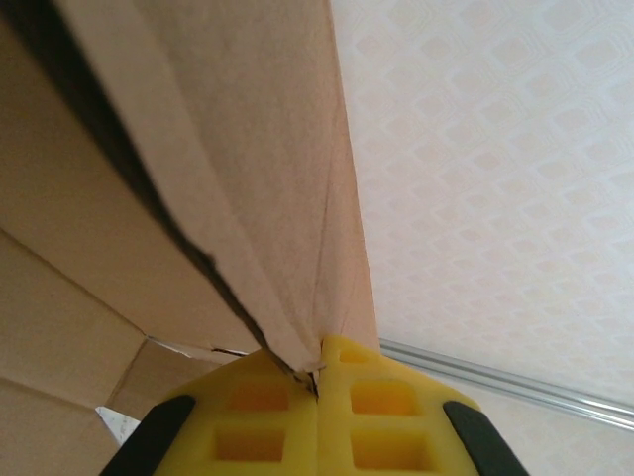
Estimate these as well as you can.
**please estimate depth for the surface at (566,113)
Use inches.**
Around 15.2 in.

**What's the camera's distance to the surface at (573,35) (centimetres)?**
Estimated at 34.1 cm.

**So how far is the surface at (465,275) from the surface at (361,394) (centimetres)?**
Best guess: 58.9 cm.

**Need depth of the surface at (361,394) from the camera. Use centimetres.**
Approximately 7.0 cm.

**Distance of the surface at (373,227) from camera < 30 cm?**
Nope

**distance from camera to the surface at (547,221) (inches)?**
About 19.1 in from the camera.

